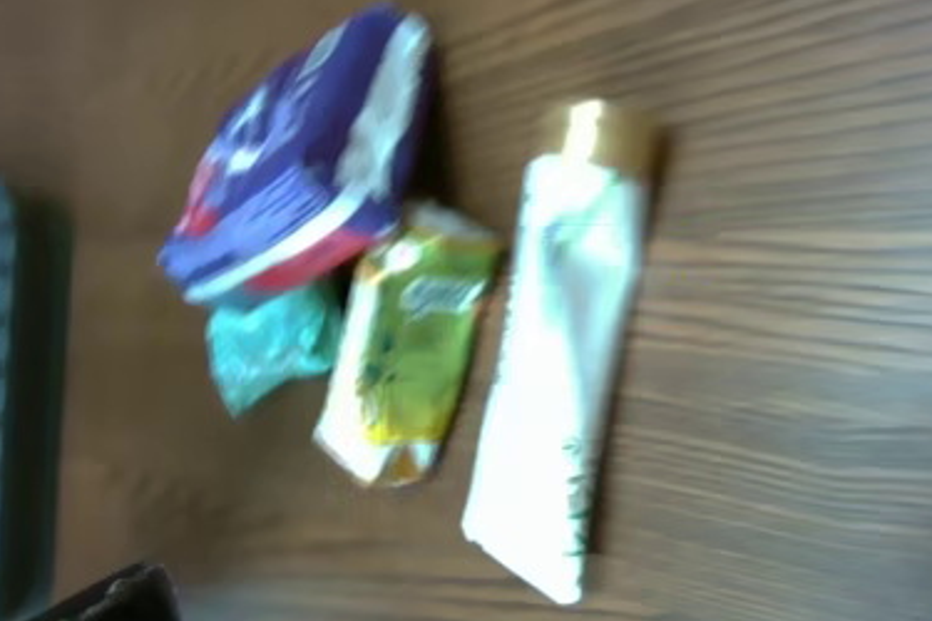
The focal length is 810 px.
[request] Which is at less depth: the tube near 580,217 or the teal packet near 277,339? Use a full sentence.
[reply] Of the tube near 580,217 and the teal packet near 277,339, the shallower in depth is the tube.
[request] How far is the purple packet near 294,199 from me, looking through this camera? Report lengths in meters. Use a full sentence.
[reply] Seen from the camera, the purple packet near 294,199 lies at a depth of 0.337m.
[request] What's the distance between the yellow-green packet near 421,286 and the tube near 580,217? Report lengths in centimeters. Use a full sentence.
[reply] As the crow flies, the yellow-green packet near 421,286 to the tube near 580,217 is 8.7cm.
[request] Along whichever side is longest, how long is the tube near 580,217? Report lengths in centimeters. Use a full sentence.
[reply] Judging from the image, the tube near 580,217 is about 21.2cm long.
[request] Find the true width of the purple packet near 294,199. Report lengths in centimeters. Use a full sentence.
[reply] Width-wise, the purple packet near 294,199 comes in at 15.1cm.
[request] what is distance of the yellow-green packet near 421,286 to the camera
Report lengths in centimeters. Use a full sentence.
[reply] The yellow-green packet near 421,286 has a depth from the camera of 37.4cm.
